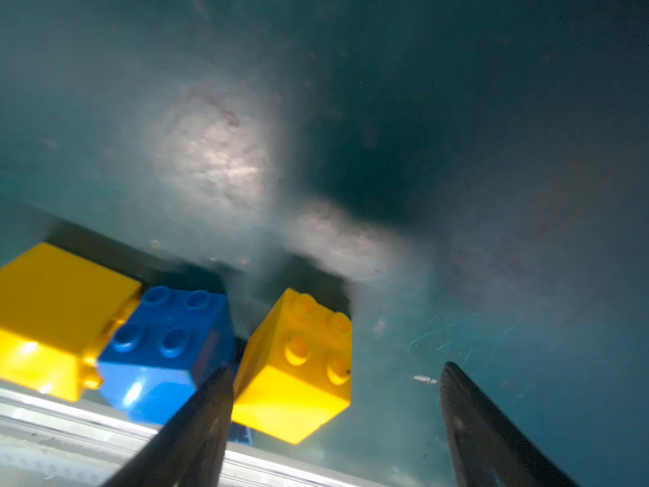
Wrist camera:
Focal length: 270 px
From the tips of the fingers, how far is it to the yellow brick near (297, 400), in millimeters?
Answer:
11
